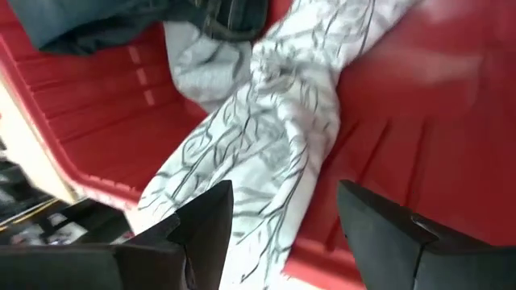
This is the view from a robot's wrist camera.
**Question:** Vertical offset of the small grey cloth @ 197,68 w.r.t. gripper axis, end-effector frame.
1: down: 37 mm 2: up: 37 mm
**Answer:** 2

**Question:** Tell me the along-axis distance from the gripper's tips to the small grey cloth @ 197,68.
1: 154 mm 2: 243 mm
**Answer:** 2

**Question:** Looking down the gripper's axis, how far ahead of the tips is the white leaf-print cloth @ 274,153?
1: 169 mm 2: 79 mm
**Answer:** 2

